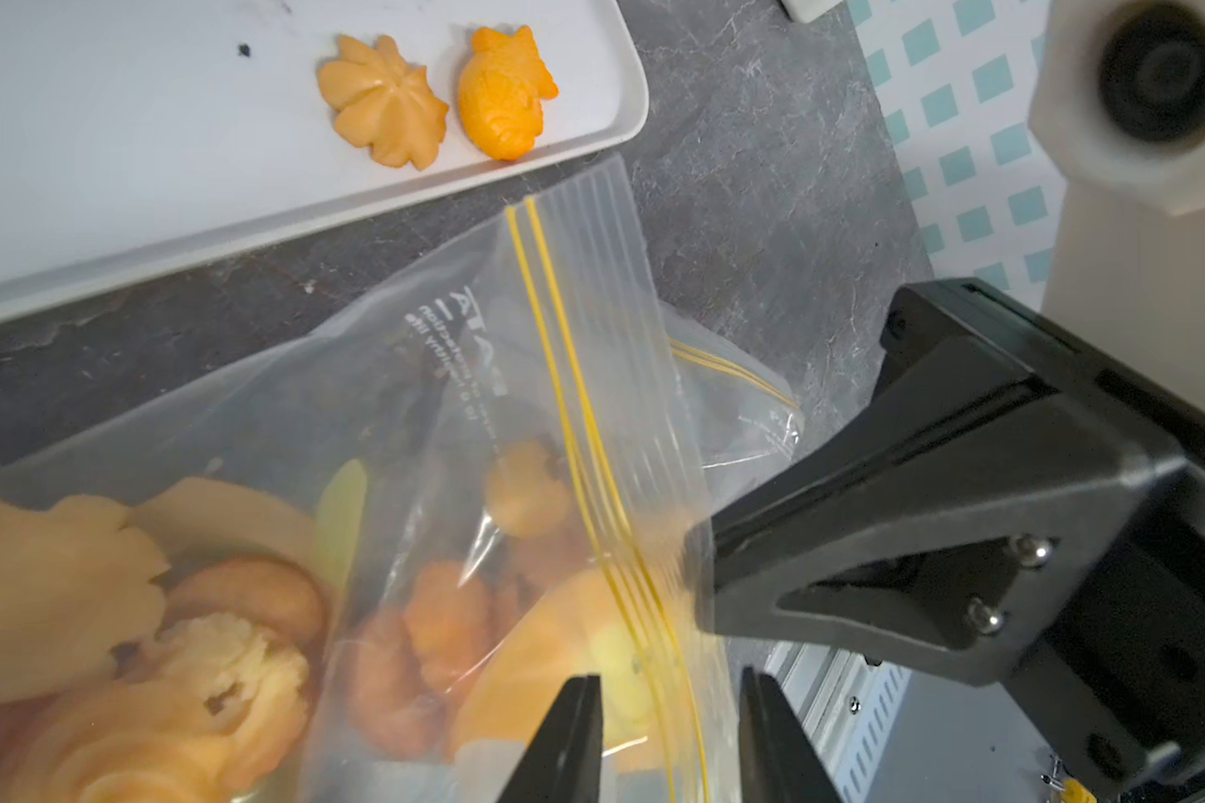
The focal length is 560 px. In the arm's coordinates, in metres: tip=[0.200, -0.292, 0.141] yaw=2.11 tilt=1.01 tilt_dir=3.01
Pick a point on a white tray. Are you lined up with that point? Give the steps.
White tray: pixel (86, 153)
Spot straight below the gripper: (441, 646)
Gap right in the image ≈ -0.092 m
Gap up in the image ≈ 0.118 m
Image right, in the arm's axes = (cos(yaw), sin(yaw)) = (cos(2.11), sin(2.11)) = (-0.513, 0.858)
Image up, in the arm's axes = (-sin(yaw), cos(yaw)) = (-0.858, -0.513)
Move = gap right × image right + gap up × image up = -0.092 × (-0.513, 0.858) + 0.118 × (-0.858, -0.513) = (-0.054, -0.139) m
New position = tip + move = (0.200, -0.292) + (-0.054, -0.139) = (0.146, -0.431) m
Length of the move = √((-0.054)² + (-0.139)²) = 0.149 m
Lined up (within 0.02 m)? 0.149 ≥ 0.02, so no
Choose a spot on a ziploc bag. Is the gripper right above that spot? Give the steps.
Ziploc bag: pixel (236, 699)
Spot straight below the gripper: (441, 646)
Gap right in the image ≈ -0.046 m
Gap up in the image ≈ -0.006 m
Image right, in the arm's axes = (cos(yaw), sin(yaw)) = (cos(2.11), sin(2.11)) = (-0.513, 0.858)
Image up, in the arm's axes = (-sin(yaw), cos(yaw)) = (-0.858, -0.513)
Move = gap right × image right + gap up × image up = -0.046 × (-0.513, 0.858) + (-0.006) × (-0.858, -0.513) = (0.029, -0.036) m
New position = tip + move = (0.200, -0.292) + (0.029, -0.036) = (0.229, -0.328) m
Length of the move = √(0.029² + (-0.036)²) = 0.046 m
Lined up (within 0.02 m)? 0.046 ≥ 0.02, so no
